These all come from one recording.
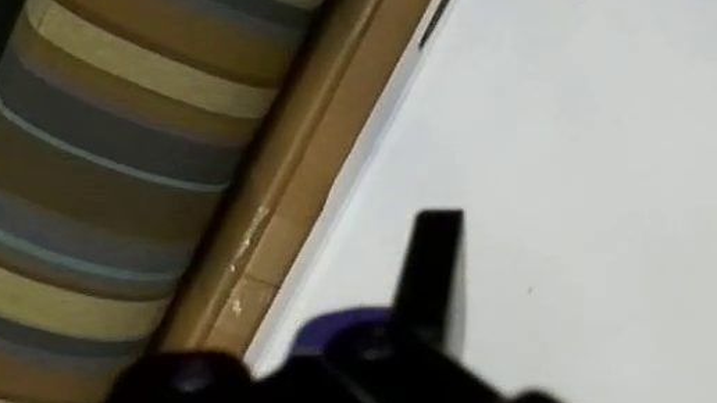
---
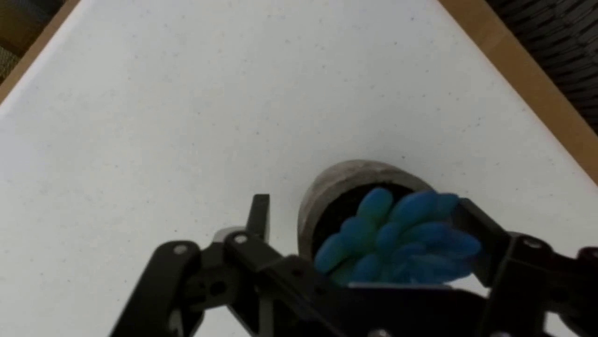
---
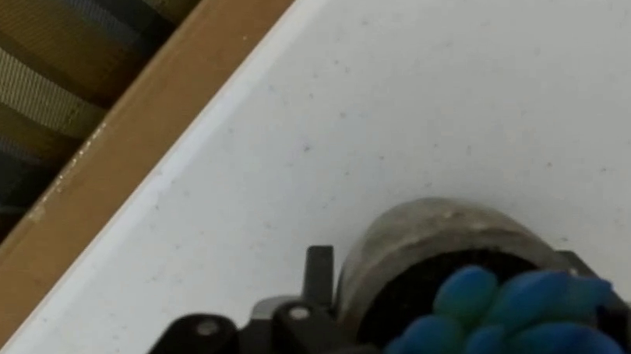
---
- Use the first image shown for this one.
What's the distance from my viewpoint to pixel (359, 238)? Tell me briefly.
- About 20.1 inches.
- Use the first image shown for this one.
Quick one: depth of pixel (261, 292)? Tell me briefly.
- 21.6 inches, roughly.
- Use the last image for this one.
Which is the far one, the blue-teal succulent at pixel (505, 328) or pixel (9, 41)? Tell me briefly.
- That's pixel (9, 41).
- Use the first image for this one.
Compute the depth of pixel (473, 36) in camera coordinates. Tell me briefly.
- Around 18.4 inches.
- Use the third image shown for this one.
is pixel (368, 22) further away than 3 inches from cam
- Yep.
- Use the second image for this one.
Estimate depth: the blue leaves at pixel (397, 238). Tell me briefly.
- Somewhere near 5.5 inches.
